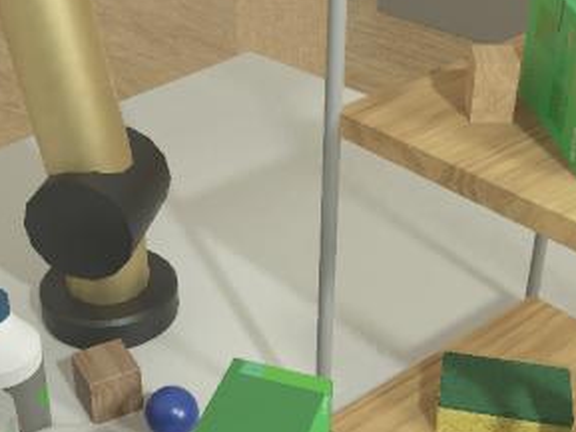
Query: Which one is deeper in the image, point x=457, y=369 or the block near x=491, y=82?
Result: point x=457, y=369
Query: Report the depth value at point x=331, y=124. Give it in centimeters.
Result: around 64.0 cm
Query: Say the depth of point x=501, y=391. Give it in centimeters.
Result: around 76.9 cm
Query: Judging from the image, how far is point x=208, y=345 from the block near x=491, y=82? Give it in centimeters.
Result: around 38.7 cm
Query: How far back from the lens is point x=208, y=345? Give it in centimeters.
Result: around 88.5 cm
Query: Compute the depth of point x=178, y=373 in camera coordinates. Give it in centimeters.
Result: around 85.3 cm
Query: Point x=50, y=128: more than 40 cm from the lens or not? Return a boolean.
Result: true
